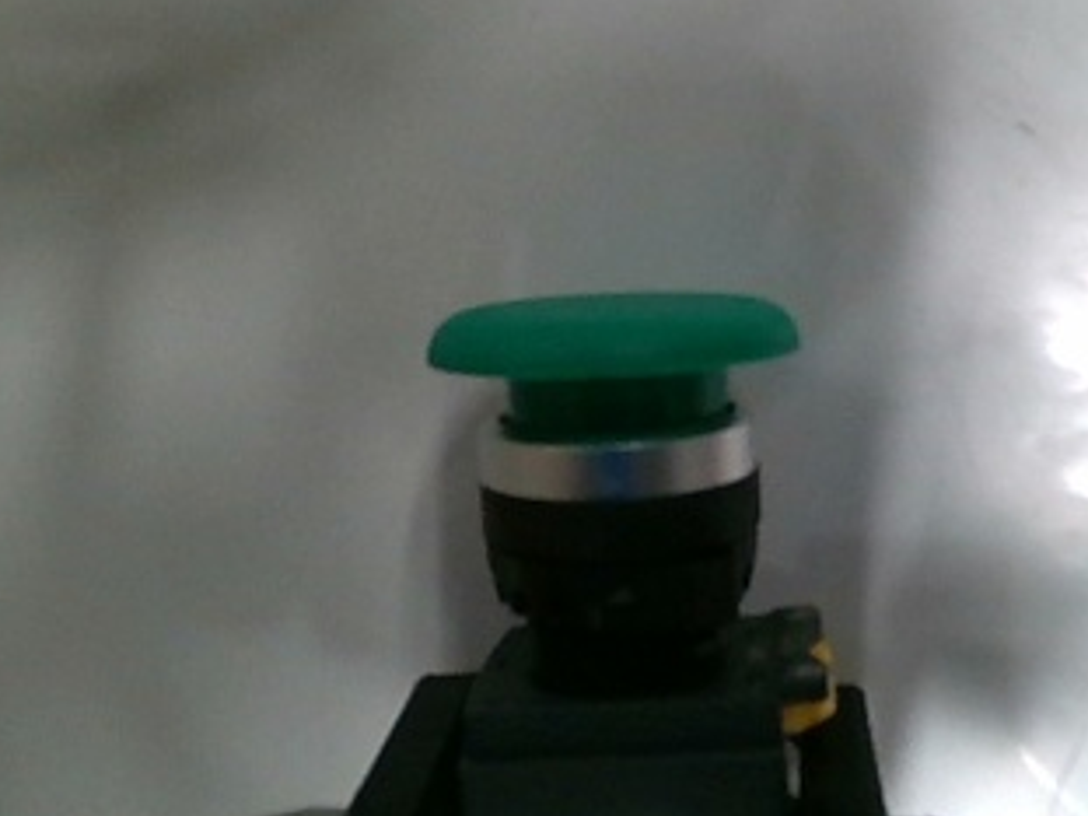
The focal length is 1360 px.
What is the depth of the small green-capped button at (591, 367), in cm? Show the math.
Real size ≈ 3.0 cm
Endpoints: (471, 374), (768, 358)
Size in pixels = sqrt((768 - 471)^2 + (374 - 358)^2) = 297 px
Distance from the camera = focal length * real size / size in pixels = 1360 * 3.0 / 297 = 13.7 cm
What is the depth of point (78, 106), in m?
0.169
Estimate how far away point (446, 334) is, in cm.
13.5
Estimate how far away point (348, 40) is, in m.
0.167
